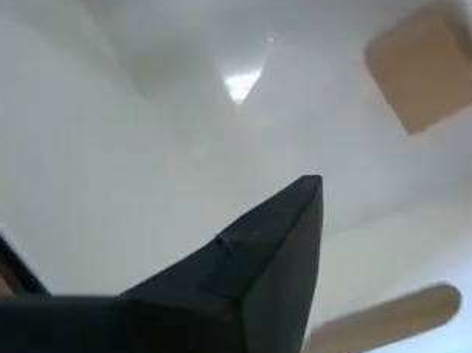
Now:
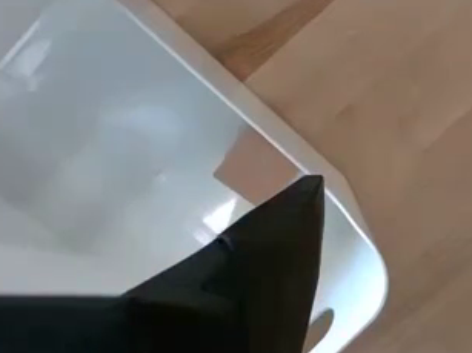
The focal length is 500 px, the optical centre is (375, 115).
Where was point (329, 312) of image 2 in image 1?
[448, 291]
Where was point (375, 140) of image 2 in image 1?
out of view
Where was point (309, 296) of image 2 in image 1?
on the gripper
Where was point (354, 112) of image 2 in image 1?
out of view
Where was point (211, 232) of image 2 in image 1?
[311, 130]
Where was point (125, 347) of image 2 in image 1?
on the gripper
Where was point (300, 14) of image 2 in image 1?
out of view
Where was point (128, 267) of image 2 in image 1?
[195, 134]
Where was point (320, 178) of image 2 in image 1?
on the gripper
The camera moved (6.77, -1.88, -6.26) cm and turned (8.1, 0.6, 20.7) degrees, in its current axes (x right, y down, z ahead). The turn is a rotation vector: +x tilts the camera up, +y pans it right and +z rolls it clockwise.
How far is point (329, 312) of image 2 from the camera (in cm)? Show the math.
Same point in image 1: (448, 291)
Lens distortion: small
Without the rotation = (448, 291) rotated by (-8.1, -0.6, -20.7) degrees = (521, 334)
Disparity in x = 521 − 329 = 192 px
Pixels from centre = 521 − 375 = 146 px
Depth = (focal length × move right − pixels from centre × move ahead) / disparity = (500 × 6.77 − 146 × (-6.26)) / 192 = (3385 − (-913.96)) / 192 = 4298.96 / 192 = 22.4 cm
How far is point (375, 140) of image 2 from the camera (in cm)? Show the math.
Same point in image 1: out of view, so can't triangulate
Depth by eye ≈ 26.1 cm
